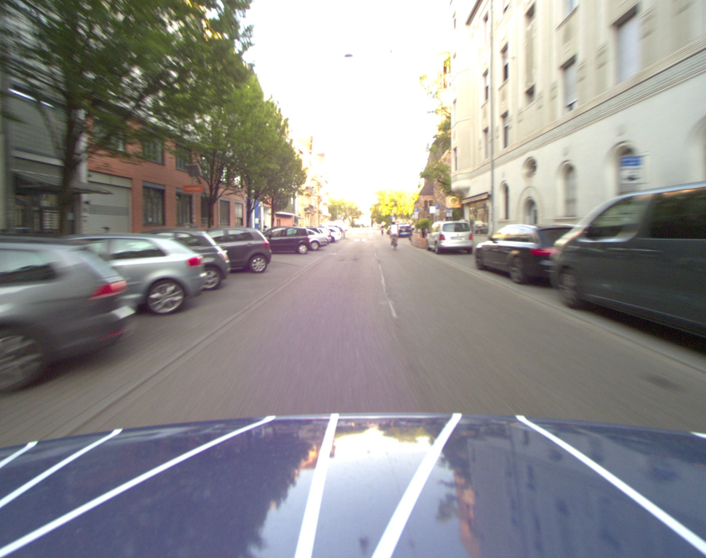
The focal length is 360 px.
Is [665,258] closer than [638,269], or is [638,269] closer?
[665,258]

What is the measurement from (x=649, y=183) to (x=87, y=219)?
20.7 meters

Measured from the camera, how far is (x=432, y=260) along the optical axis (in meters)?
15.9

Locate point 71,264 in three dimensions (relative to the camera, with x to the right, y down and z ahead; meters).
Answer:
(-2.99, -0.16, 3.70)

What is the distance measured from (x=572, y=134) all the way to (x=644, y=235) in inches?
410

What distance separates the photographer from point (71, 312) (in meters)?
3.55

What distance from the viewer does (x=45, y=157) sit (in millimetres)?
13432

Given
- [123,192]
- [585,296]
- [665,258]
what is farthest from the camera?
[123,192]

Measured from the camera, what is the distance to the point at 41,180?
1275 cm

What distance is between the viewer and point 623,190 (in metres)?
11.0

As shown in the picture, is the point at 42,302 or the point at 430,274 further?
the point at 430,274

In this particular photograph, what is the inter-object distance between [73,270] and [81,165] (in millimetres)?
8869

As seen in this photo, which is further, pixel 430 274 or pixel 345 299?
pixel 430 274

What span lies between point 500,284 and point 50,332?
356 inches

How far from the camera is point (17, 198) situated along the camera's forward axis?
558 inches

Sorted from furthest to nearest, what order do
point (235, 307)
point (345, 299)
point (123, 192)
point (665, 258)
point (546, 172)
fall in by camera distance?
point (123, 192) > point (546, 172) > point (345, 299) > point (235, 307) > point (665, 258)

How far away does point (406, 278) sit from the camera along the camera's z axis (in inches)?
441

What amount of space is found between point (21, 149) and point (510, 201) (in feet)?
70.9

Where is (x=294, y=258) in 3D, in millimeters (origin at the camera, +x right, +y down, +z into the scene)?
(-2986, -1090, 18128)

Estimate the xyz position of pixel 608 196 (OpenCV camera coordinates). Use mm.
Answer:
(7901, -2620, 11363)

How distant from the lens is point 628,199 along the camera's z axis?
10.9m

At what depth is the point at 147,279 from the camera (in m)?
5.94

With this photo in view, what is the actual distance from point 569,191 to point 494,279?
6561 mm
